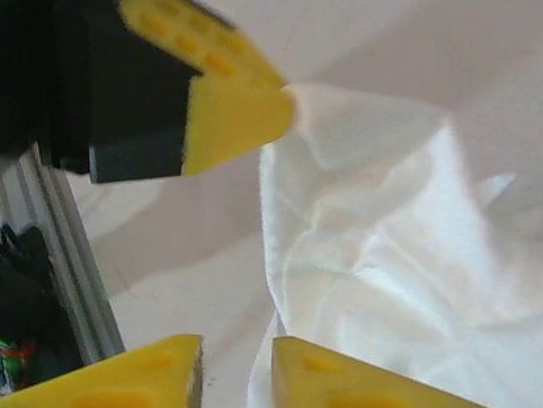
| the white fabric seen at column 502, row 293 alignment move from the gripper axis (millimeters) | right 82 / down 31 |
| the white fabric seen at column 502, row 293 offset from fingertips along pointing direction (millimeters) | 56 |
